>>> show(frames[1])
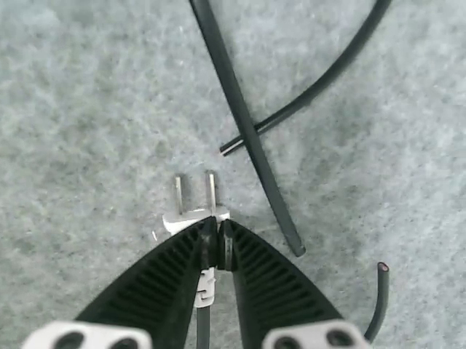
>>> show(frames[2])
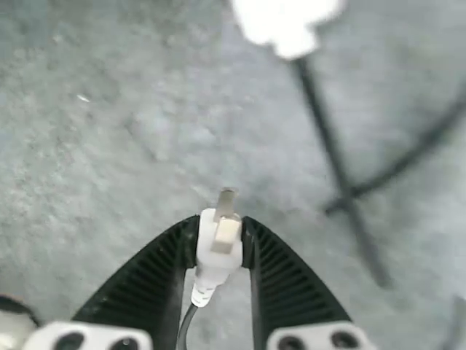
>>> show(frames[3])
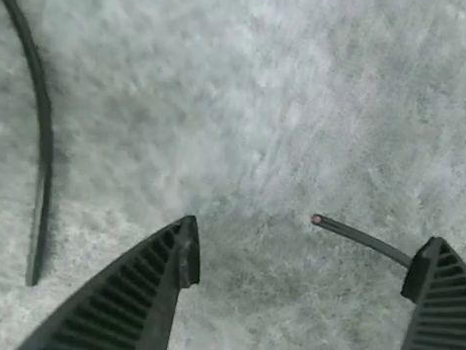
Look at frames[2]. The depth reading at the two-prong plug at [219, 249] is eleven centimetres.
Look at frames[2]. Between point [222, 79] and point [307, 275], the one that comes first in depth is point [307, 275].
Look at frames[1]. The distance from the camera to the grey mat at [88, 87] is ten centimetres.
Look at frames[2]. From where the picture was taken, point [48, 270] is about sixteen centimetres away.
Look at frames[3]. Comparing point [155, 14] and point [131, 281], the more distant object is point [155, 14].
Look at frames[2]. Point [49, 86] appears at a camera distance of twelve centimetres.
